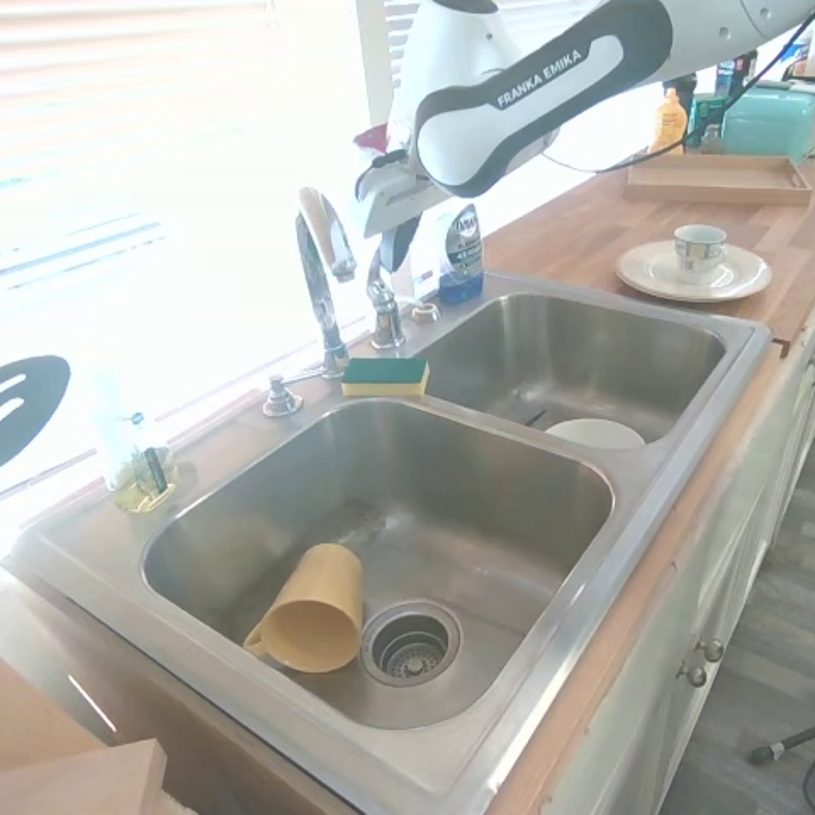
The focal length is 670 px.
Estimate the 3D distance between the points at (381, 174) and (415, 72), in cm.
11.0
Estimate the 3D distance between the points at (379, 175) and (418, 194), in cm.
7.7
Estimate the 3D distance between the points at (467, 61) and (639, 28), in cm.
21.0
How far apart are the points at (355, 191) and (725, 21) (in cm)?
39.3
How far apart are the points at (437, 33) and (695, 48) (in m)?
0.255
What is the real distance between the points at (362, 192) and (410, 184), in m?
0.065
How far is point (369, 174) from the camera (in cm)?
71.1
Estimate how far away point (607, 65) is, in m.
0.529
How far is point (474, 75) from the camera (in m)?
0.669
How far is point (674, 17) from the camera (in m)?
0.509
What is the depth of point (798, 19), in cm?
51.2
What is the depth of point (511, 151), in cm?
59.3
